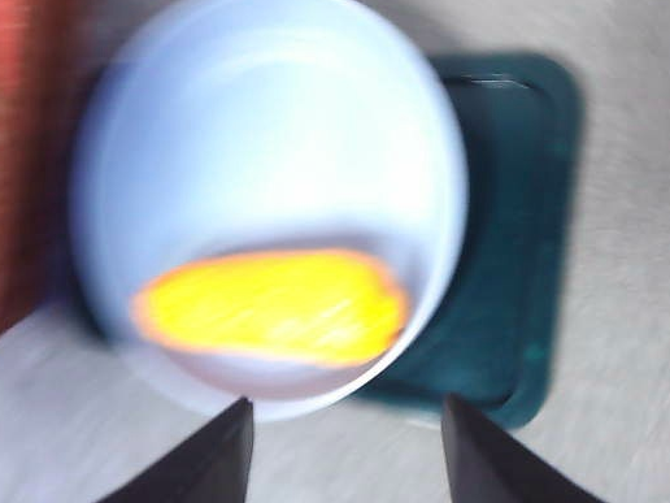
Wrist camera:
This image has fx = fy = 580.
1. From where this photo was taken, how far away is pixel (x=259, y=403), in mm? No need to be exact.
271
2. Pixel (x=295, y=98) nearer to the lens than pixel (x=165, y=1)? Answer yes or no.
Yes
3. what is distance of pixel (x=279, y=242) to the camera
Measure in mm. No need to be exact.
294
